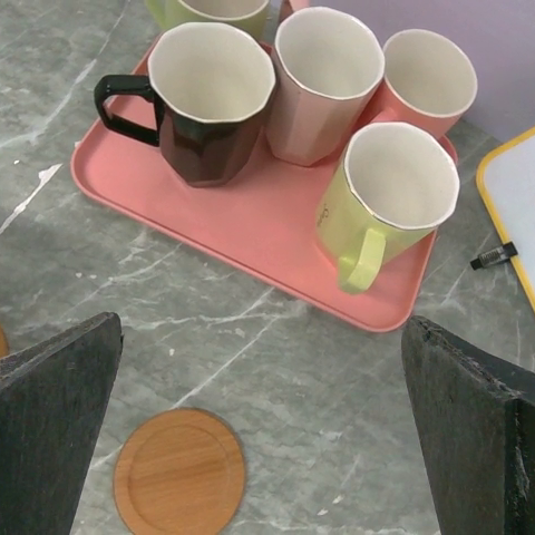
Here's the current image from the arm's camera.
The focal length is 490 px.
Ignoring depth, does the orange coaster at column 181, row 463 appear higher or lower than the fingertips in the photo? lower
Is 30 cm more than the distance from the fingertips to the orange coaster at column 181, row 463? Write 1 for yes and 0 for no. 1
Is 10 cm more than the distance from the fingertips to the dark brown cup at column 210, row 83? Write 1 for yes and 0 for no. 0
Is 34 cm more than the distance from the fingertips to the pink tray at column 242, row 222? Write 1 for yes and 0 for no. 1
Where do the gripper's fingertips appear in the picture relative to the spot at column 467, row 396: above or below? above
